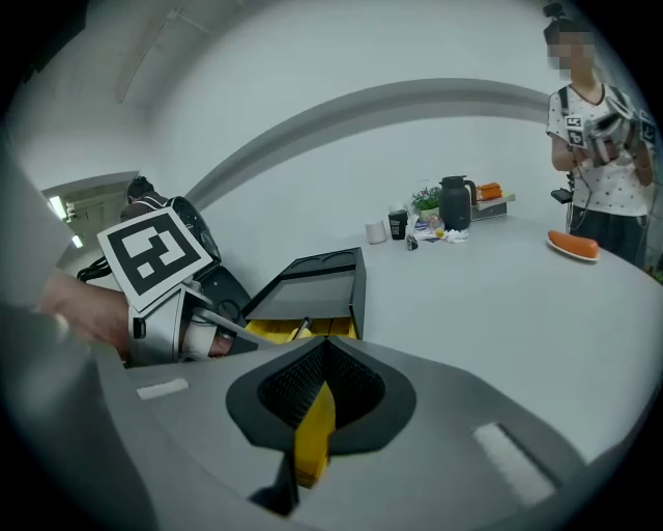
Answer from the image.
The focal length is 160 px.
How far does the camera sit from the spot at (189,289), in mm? 83
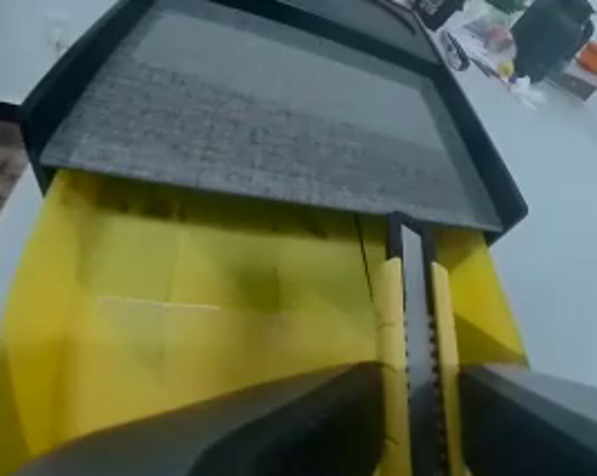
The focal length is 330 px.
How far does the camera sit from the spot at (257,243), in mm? 181
